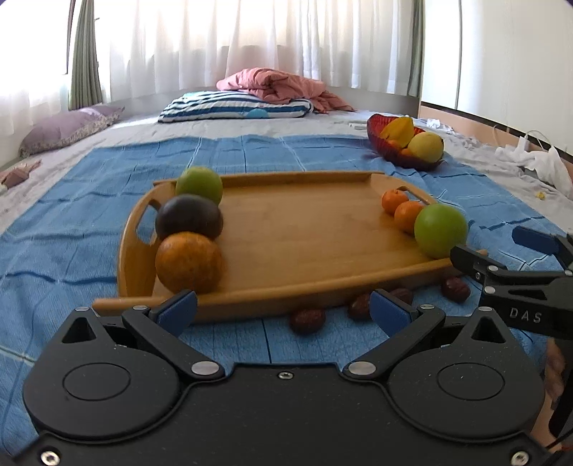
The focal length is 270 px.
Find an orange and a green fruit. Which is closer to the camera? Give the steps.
Orange: pixel (188, 261), depth ≈ 17.4 cm
Green fruit: pixel (199, 184), depth ≈ 29.4 cm
Comparison: 17.4 < 29.4
Closer: orange
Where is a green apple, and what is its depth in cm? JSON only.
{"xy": [440, 229], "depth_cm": 22.9}
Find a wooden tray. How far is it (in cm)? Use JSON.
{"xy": [304, 232], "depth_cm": 29.3}
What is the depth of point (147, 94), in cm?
139.2
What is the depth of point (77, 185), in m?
0.399
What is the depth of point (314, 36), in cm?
140.1
